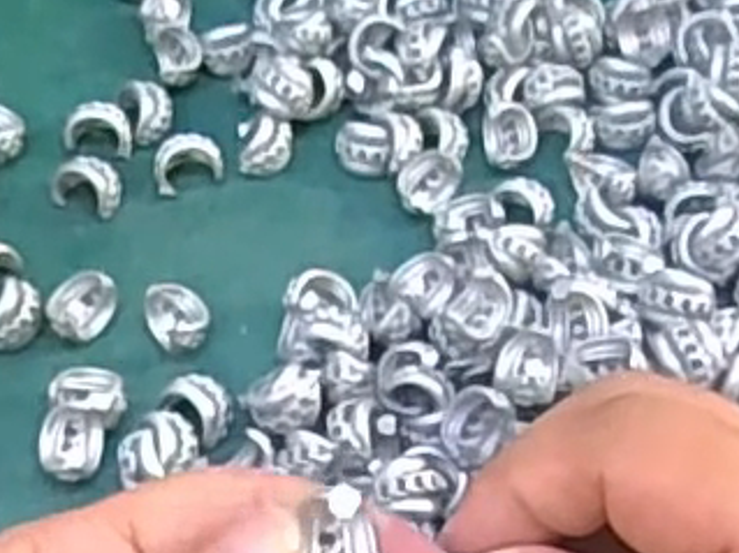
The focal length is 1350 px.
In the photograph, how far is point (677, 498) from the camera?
195 mm

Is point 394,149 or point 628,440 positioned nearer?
point 628,440

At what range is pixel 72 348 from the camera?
32.8 cm

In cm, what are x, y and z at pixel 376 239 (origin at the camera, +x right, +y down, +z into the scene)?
(0.2, -1.0, 35.0)

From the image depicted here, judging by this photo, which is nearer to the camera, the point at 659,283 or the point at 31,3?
the point at 659,283

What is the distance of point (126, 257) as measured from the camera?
34.5cm

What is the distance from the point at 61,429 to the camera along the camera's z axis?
30.7 centimetres

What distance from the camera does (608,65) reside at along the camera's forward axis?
1.232ft

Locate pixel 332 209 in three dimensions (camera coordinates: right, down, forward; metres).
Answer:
(-0.010, -0.018, 0.356)

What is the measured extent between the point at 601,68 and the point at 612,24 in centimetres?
1.3

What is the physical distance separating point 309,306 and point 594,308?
0.07m

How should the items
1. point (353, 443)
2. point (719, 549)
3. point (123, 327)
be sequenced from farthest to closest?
point (123, 327)
point (353, 443)
point (719, 549)

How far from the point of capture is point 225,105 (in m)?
0.38

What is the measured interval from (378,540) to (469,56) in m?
0.19

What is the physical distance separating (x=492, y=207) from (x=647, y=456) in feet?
0.49

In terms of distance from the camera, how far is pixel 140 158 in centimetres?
35.9

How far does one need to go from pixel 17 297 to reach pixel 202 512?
12.6 cm

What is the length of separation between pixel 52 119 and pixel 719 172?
0.585ft

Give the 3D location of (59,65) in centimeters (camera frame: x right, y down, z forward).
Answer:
(-8.8, -6.0, 38.1)

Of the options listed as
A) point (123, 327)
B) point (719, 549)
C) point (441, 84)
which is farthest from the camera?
point (441, 84)

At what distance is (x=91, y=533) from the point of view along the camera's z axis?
213 millimetres

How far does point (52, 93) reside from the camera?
1.225 ft
